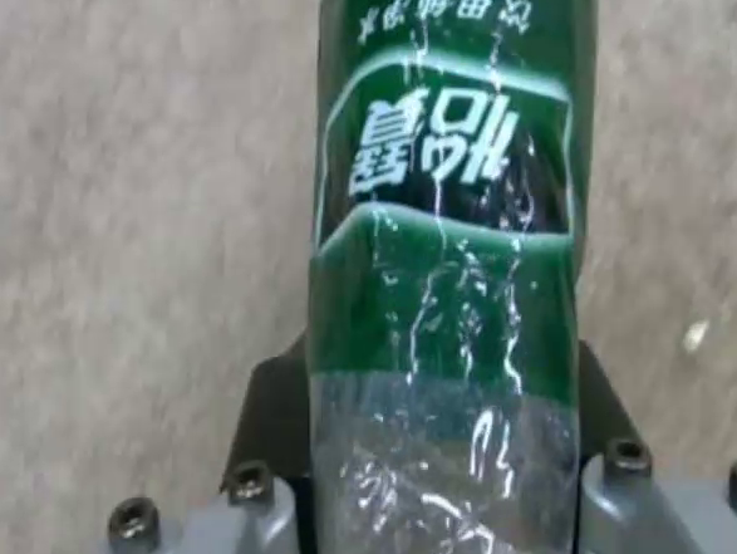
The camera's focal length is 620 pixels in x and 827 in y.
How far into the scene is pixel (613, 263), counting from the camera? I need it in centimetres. 16.0
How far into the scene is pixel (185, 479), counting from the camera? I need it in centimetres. 14.6
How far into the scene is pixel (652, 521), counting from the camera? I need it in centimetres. 8.0
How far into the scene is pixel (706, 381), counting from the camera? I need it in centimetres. 15.2
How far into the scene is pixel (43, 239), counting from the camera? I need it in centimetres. 16.3
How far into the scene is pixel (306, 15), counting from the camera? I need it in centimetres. 18.2
